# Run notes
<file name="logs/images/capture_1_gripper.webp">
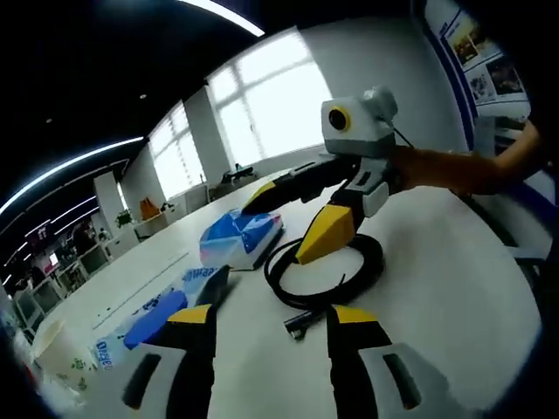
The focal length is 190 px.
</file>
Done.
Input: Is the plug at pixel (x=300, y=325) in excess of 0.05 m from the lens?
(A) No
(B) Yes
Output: B
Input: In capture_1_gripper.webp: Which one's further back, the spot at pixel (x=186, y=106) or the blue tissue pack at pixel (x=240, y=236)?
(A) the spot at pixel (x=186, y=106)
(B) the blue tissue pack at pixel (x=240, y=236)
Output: A
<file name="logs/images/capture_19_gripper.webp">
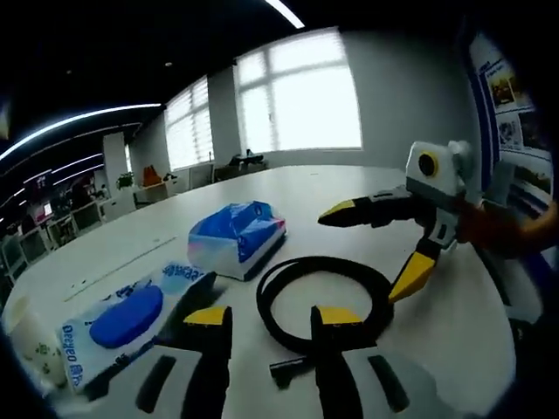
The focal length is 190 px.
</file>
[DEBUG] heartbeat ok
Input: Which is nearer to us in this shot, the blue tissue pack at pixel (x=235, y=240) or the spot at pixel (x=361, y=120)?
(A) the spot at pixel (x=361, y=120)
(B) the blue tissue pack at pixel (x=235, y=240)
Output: B
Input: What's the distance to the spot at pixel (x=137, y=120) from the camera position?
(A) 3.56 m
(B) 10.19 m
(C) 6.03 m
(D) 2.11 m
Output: A
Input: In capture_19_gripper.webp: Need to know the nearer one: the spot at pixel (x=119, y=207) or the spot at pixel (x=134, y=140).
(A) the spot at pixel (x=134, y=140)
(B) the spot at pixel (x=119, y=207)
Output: B
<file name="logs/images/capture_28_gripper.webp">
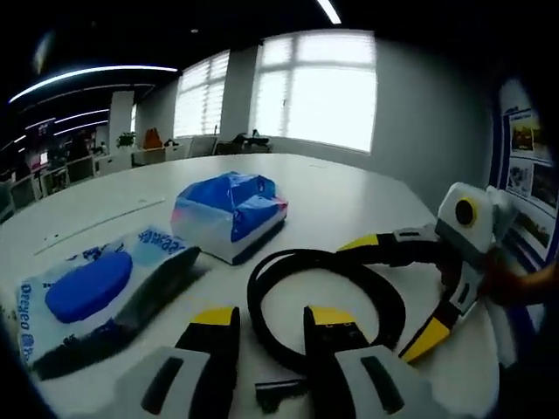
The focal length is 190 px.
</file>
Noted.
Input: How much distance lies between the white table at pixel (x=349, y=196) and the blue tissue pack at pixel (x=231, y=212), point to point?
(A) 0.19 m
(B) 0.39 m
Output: B
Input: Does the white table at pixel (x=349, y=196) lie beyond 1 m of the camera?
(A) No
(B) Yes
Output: A
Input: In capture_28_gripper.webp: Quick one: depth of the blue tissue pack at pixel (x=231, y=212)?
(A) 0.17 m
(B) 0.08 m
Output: A
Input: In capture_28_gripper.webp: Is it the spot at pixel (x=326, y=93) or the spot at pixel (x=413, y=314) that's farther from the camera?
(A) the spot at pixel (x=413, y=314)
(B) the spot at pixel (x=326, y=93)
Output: B
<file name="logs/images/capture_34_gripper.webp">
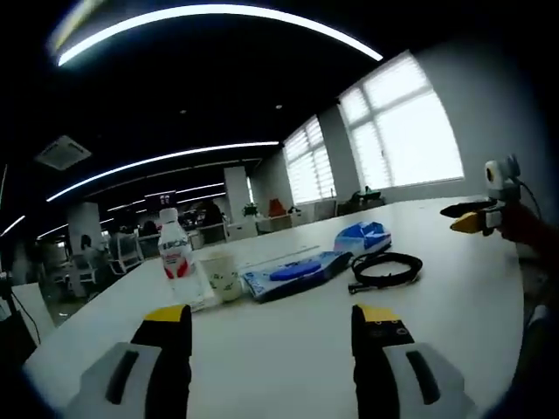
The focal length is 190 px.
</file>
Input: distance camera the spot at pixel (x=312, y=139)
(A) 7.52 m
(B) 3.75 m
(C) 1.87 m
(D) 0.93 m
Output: B
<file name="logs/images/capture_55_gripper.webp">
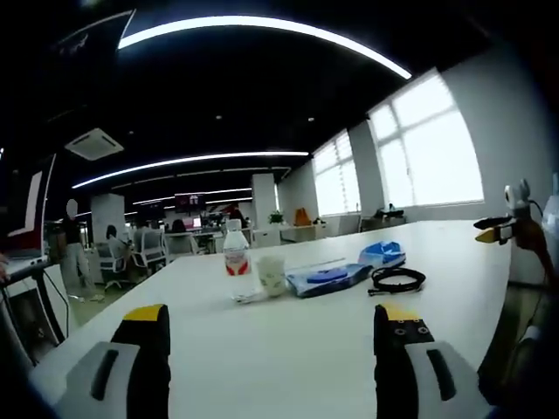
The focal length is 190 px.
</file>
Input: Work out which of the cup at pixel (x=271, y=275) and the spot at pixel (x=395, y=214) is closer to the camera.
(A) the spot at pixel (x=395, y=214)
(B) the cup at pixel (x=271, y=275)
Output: B
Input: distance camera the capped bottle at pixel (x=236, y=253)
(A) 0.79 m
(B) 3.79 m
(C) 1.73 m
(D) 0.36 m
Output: D
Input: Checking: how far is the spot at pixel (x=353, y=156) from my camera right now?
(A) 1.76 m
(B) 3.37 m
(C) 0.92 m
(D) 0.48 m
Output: B
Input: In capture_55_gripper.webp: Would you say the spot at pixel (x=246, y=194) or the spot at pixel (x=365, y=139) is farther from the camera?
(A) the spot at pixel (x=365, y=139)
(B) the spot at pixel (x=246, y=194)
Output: B
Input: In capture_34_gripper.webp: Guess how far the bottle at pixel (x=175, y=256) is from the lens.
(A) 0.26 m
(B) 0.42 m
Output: A
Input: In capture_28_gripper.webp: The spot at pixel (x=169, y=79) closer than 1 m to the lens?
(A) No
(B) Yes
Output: A
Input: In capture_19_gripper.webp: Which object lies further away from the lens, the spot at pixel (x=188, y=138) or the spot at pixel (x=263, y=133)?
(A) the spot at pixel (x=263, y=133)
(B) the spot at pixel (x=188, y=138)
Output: B
